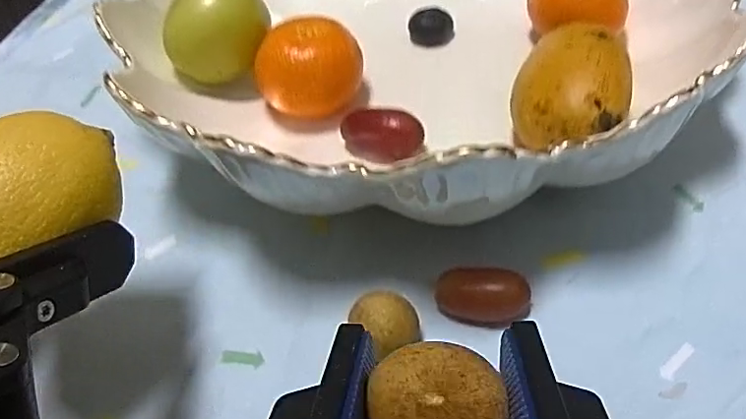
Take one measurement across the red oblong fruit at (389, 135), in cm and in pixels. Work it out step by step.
Actual size ≈ 3.3 cm
Endpoints: (340, 133), (424, 137)
Size in pixels = √((424 − 340)² + (137 − 133)²) = 84 px
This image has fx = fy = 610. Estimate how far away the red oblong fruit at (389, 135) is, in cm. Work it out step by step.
Distance = focal length × actual size ÷ size in pixels = 610 × 3.3 ÷ 84 = 24.0 cm
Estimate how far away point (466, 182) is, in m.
0.159
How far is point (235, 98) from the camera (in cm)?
25.5
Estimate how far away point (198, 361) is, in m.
0.186
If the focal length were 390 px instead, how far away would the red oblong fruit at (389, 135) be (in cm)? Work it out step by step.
Distance = focal length × actual size ÷ size in pixels = 390 × 3.3 ÷ 84 = 15.3 cm
